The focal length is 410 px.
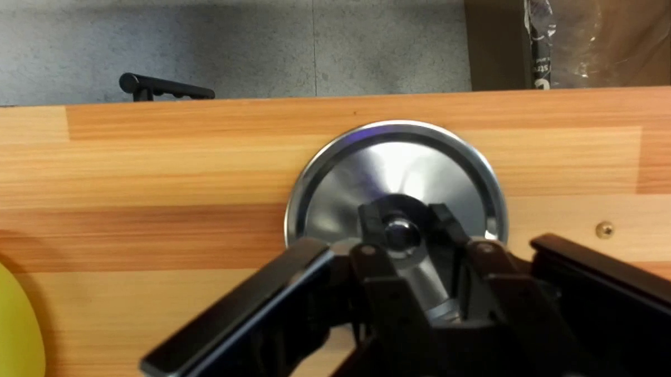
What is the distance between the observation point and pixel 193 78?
0.758 metres

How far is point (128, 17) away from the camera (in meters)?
0.744

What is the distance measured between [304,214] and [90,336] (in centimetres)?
12.5

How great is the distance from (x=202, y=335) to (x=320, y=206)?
0.097 metres

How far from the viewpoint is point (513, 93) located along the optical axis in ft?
0.583

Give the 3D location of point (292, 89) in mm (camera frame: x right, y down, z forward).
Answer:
(-79, -183, 755)

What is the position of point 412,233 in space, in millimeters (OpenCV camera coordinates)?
(32, 19, 168)

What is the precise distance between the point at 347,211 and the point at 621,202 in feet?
0.402

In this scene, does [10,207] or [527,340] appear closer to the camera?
[527,340]

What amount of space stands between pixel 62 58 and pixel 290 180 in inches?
31.04

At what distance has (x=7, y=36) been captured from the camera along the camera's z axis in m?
0.760

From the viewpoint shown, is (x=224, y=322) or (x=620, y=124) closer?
(x=224, y=322)

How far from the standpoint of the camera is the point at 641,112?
0.175m

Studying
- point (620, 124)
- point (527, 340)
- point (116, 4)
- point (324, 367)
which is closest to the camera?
point (527, 340)

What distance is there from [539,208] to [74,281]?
0.725 ft

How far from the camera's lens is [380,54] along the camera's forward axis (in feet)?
2.420

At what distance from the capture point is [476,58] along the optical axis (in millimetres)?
698

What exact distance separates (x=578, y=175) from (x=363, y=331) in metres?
0.144

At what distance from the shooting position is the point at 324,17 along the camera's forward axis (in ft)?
2.400

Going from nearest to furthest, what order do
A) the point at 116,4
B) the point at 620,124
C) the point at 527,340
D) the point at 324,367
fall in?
the point at 527,340, the point at 324,367, the point at 620,124, the point at 116,4

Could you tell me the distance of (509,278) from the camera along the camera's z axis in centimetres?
10.8

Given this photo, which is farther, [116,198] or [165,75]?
[165,75]

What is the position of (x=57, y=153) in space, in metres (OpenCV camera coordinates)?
(-0.128, -0.016, 0.190)
